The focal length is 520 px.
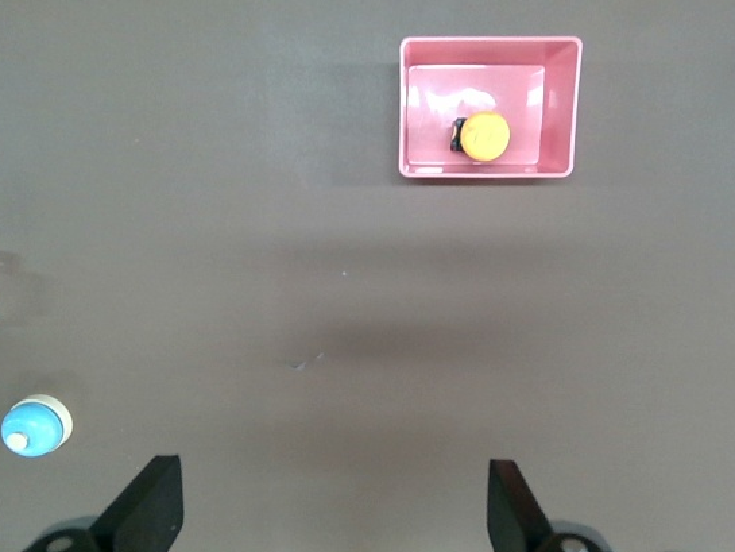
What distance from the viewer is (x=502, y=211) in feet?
1.67

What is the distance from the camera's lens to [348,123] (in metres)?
0.50

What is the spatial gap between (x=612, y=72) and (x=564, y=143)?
104 millimetres

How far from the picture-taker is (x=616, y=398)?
0.55 meters

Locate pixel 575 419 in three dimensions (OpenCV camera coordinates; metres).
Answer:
(0.223, 0.154, 0.554)

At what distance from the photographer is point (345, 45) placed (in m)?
0.48

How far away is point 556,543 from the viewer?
106mm

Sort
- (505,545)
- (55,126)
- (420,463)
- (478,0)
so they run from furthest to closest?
(420,463) → (55,126) → (478,0) → (505,545)

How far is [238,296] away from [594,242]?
1.186ft

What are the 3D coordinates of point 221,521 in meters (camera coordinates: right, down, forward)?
(-0.167, 0.282, 0.594)

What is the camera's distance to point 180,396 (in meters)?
0.56

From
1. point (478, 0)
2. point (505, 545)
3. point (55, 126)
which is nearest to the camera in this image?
point (505, 545)

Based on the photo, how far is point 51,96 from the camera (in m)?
0.50

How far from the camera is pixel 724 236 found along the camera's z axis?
508mm

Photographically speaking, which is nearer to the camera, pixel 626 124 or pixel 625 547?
pixel 626 124

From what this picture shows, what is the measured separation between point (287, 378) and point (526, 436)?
265mm

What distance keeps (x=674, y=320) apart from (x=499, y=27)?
0.34 m

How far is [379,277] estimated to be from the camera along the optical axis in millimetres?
527

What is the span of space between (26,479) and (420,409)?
45.4 centimetres

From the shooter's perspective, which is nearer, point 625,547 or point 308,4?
point 308,4

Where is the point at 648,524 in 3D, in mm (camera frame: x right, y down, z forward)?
(318, 282, 579)

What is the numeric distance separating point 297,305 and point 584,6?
0.39 m
